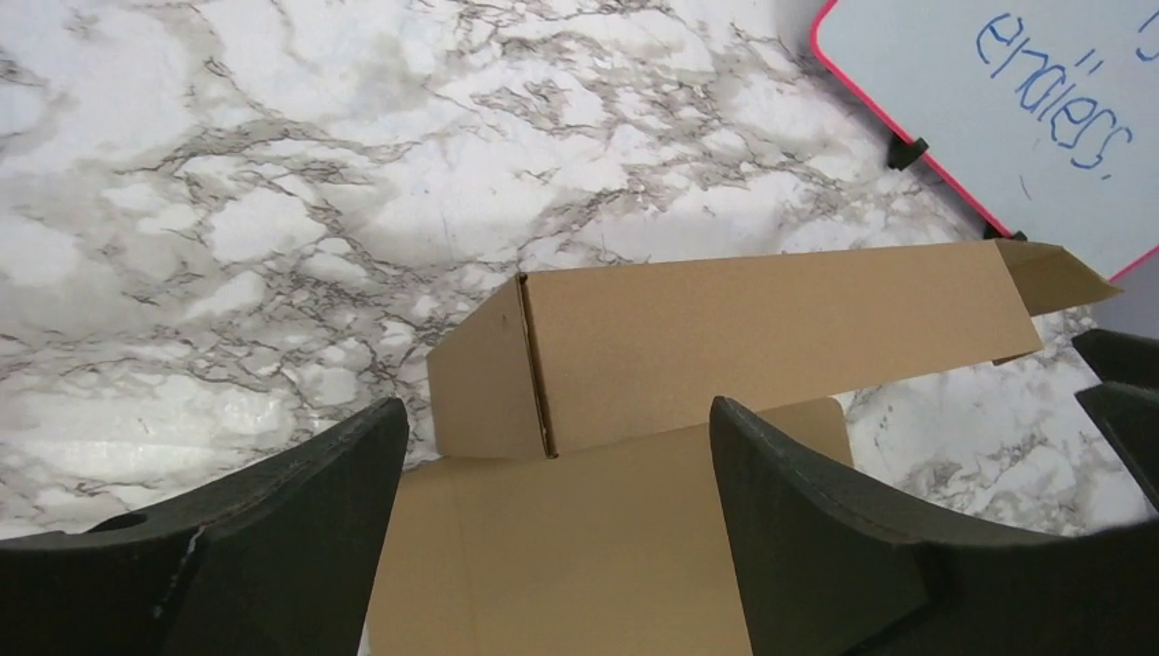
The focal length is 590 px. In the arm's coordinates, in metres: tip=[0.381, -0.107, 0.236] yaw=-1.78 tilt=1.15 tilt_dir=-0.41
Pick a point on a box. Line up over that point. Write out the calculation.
Box: pixel (556, 547)
Spot straight below the gripper: (415, 446)
Error right in the picture ≈ 0.091 m
Error up in the picture ≈ -0.061 m
Picture right, in the arm's axes = (cos(yaw), sin(yaw)) = (cos(-1.78), sin(-1.78)) = (-0.208, -0.978)
Picture up, in the arm's axes = (-sin(yaw), cos(yaw)) = (0.978, -0.208)
Move = error right · picture right + error up · picture up = 0.091 · (-0.208, -0.978) + (-0.061) · (0.978, -0.208) = (-0.079, -0.076) m
Goal = tip + move = (0.381, -0.107) + (-0.079, -0.076) = (0.302, -0.183) m
Distance to move = √((-0.079)² + (-0.076)²) = 0.110 m
Lined up before moving (within 0.02 m)? 0.110 ≥ 0.02, so no
